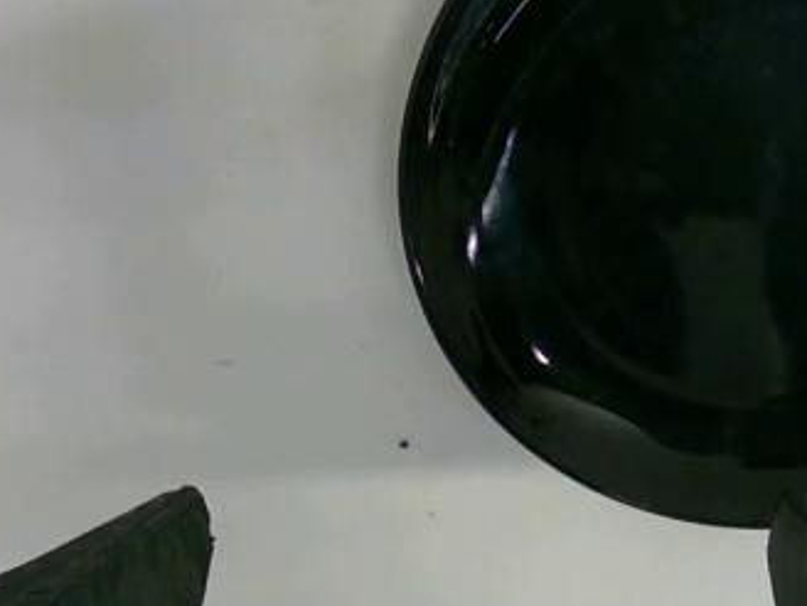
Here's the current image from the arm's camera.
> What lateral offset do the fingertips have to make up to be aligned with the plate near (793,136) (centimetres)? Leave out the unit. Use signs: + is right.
6.2
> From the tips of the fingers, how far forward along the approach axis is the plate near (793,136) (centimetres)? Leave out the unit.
8.6
